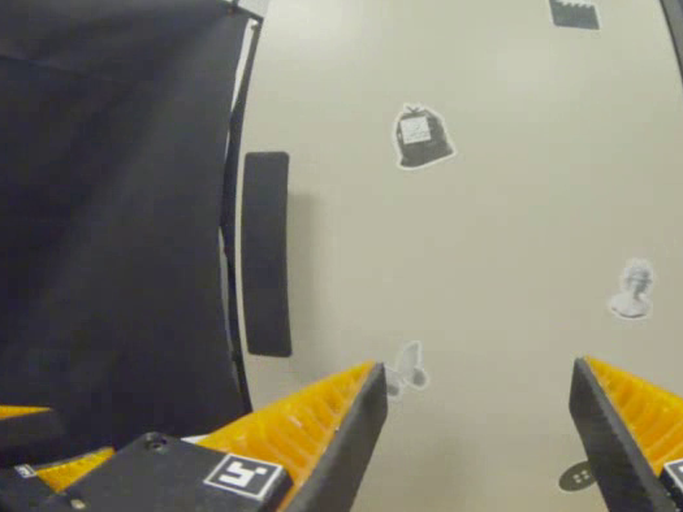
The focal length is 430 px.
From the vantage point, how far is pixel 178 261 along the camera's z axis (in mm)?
1009

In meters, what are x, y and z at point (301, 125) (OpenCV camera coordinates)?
(-0.034, -0.109, 0.301)

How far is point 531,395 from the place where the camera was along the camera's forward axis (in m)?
0.279

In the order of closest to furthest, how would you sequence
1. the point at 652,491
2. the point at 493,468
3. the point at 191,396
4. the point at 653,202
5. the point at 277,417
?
the point at 652,491, the point at 277,417, the point at 653,202, the point at 493,468, the point at 191,396

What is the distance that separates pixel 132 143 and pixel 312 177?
0.981 m

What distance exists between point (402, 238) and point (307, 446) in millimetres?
206

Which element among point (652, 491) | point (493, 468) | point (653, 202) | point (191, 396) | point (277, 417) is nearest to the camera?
point (652, 491)

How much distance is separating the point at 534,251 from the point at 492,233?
0.034m

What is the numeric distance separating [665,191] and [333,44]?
0.981 ft

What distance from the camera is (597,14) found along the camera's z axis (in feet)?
0.822

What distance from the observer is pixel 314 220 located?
30.1 cm

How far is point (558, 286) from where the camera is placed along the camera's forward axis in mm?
270

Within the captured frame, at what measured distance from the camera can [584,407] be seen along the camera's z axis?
11.9cm

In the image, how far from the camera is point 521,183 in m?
0.273

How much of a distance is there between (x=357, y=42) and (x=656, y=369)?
0.385 meters

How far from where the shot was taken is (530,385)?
279 mm

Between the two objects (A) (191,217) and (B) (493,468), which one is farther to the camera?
(A) (191,217)

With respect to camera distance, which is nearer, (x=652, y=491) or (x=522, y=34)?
(x=652, y=491)

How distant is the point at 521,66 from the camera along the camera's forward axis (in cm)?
26.9

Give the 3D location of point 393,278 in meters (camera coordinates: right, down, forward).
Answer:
(0.036, 0.018, 0.293)

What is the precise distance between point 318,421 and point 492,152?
0.241 meters

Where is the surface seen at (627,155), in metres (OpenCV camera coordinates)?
(0.214, -0.085, 0.252)
